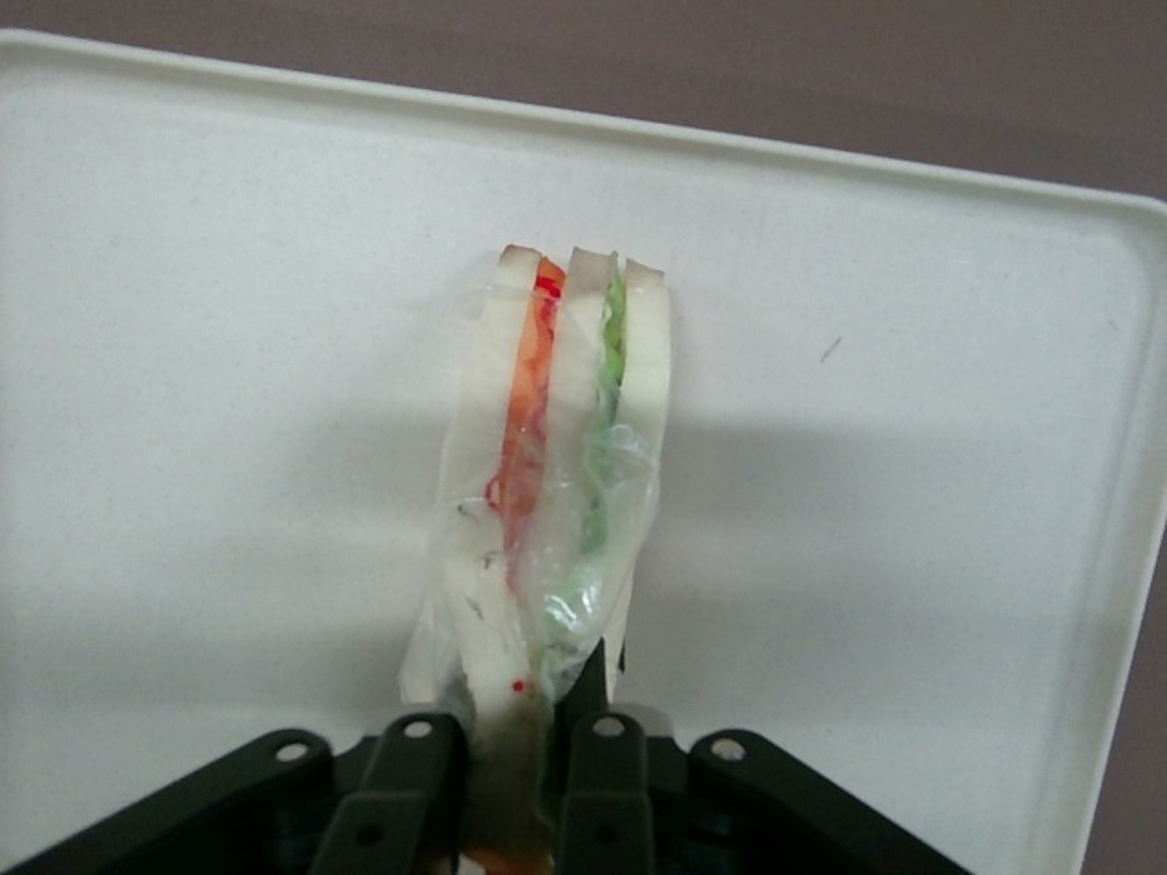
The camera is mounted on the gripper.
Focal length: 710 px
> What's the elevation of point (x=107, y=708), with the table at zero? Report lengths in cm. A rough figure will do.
0
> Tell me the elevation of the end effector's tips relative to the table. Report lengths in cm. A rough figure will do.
6
